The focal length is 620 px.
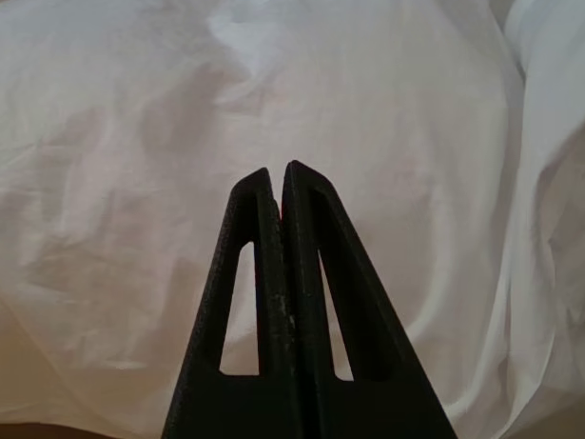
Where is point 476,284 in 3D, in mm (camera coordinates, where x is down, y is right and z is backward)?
(33, 91, -324)

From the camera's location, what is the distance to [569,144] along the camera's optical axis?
34.2 cm

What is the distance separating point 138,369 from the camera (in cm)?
34.4

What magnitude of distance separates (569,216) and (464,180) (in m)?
0.053

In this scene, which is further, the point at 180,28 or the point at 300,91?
the point at 180,28

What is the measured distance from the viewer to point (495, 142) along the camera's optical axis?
342 mm

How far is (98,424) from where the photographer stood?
0.387 m

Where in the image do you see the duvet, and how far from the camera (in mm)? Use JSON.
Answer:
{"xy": [42, 101], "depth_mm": 371}

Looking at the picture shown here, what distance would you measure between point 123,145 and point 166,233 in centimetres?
6.3

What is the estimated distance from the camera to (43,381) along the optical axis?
1.235 feet

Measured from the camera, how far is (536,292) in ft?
1.024

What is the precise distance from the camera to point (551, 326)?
32.2cm

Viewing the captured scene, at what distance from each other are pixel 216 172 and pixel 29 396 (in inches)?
7.56

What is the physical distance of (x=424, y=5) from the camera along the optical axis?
422 mm

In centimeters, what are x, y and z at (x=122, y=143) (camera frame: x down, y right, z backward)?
(-4.6, -10.3, -36.1)

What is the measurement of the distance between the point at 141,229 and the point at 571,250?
224 mm

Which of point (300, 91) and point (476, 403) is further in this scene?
point (300, 91)

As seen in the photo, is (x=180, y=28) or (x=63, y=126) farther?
(x=180, y=28)
